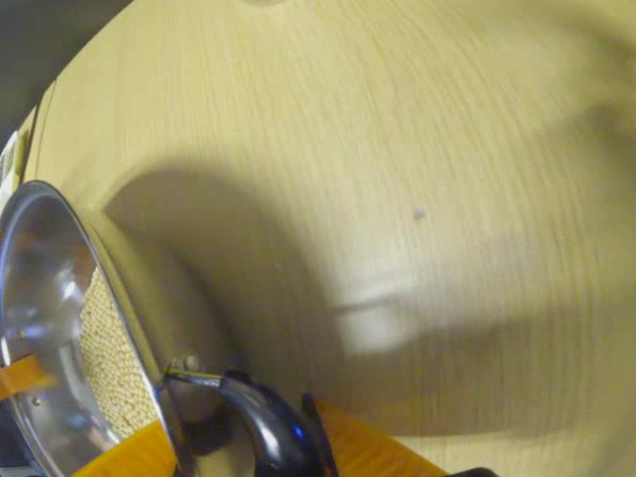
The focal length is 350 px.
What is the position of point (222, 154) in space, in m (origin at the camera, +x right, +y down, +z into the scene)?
(-0.051, -0.053, 0.178)

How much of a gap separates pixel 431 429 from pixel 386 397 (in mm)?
28

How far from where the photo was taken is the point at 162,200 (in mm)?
198

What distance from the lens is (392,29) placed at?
13.8 centimetres

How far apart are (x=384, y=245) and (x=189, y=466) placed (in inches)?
4.61

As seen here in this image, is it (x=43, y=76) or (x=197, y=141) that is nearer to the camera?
(x=197, y=141)

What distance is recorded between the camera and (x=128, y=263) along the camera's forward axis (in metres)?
0.11

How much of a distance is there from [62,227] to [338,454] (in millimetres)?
224

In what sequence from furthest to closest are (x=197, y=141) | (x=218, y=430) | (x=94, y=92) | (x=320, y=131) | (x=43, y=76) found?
(x=43, y=76) > (x=94, y=92) > (x=197, y=141) > (x=320, y=131) > (x=218, y=430)

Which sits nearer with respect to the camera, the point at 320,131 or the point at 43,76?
the point at 320,131

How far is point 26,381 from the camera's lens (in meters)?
0.19

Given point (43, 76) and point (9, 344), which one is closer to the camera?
point (9, 344)

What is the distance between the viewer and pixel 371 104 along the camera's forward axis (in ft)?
0.47

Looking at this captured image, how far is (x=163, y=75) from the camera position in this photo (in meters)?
0.21

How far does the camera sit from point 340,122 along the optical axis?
5.86 inches

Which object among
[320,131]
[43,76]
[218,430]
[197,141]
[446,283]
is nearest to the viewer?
[218,430]

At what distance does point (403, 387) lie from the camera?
0.13 meters

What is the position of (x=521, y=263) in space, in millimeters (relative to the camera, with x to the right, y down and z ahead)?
(79, 9, 114)

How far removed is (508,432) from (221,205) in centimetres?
18.9

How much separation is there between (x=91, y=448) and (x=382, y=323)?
28.2 cm

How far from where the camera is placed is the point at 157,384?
8.4 centimetres

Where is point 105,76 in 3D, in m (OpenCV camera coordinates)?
(-0.198, -0.191, 0.255)

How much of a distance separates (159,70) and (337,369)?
258mm
